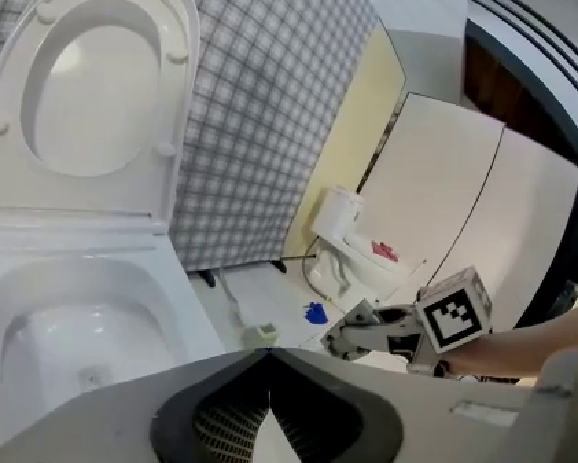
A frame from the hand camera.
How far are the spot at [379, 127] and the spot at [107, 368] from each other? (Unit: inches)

~73.4 inches

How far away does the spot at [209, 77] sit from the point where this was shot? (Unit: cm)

~54.4 centimeters

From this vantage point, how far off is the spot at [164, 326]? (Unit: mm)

~275 millimeters

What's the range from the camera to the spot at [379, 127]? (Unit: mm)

~1435 millimeters

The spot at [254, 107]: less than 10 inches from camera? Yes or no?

No

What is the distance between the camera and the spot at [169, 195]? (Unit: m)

~0.377 meters

